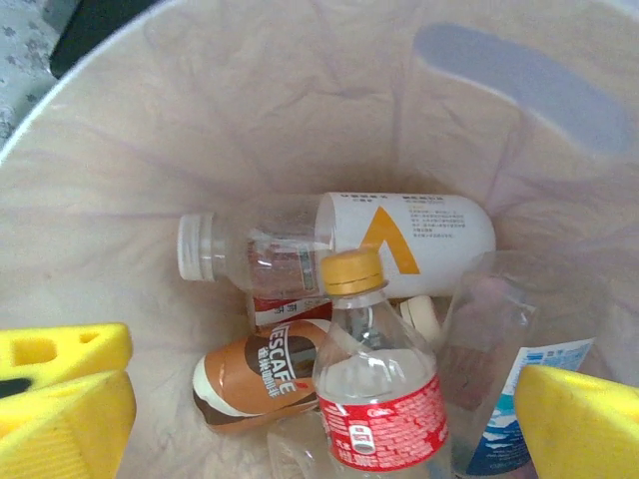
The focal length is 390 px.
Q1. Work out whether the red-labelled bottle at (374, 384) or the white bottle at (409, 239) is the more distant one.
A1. the white bottle

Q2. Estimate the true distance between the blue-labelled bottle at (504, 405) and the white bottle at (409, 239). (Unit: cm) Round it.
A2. roughly 9 cm

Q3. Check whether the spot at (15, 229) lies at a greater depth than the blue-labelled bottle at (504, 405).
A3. no

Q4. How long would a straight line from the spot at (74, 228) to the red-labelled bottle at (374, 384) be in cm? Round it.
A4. roughly 15 cm

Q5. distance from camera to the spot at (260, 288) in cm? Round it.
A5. roughly 23 cm

